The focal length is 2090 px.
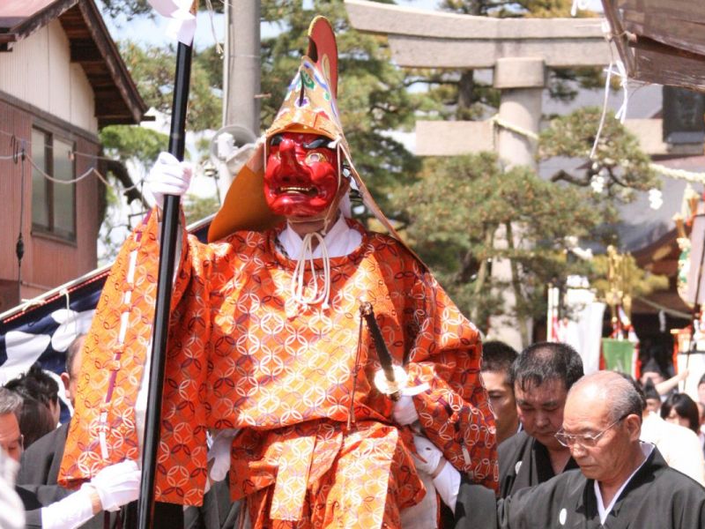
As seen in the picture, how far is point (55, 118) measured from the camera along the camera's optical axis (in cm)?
1898

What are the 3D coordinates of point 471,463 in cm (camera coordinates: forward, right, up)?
(769, 44, -73)

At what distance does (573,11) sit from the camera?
17.6ft

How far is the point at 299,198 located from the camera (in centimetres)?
746

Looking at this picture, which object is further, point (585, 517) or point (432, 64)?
point (432, 64)

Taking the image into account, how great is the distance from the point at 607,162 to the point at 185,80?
2071 cm

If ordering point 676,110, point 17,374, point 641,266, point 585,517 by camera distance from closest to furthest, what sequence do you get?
1. point 585,517
2. point 17,374
3. point 676,110
4. point 641,266

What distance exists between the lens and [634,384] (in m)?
7.26

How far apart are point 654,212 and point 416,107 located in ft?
46.8

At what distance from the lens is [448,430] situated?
751 cm

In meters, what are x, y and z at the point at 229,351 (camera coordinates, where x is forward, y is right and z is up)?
(7.40, -0.44, -0.31)

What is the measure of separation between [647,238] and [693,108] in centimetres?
839

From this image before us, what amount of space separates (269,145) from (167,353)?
964 mm

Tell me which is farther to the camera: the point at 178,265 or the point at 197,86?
the point at 197,86

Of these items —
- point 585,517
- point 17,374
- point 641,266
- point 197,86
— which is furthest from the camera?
point 641,266

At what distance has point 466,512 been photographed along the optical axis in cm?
738

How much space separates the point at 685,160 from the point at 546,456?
113 feet

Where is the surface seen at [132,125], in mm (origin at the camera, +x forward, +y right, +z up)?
(22735, -2392, 1510)

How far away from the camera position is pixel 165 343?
6.25 metres

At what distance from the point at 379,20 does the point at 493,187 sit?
96.2 inches

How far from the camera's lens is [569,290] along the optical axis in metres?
25.4

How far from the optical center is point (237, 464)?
7.37 metres

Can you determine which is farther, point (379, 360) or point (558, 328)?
point (558, 328)
